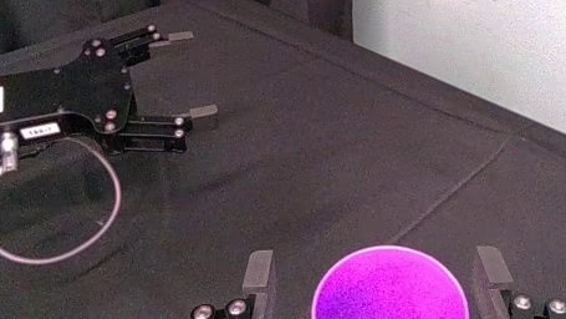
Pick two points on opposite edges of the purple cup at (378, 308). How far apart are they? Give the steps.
True size ≈ 6.6 cm
Edge pixels: (312, 309), (468, 307)
Size in pixels = √((468 - 312)² + (309 - 307)²) = 156 px
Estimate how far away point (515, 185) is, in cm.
40.4
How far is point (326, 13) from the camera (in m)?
0.872
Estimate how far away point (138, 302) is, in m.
0.328
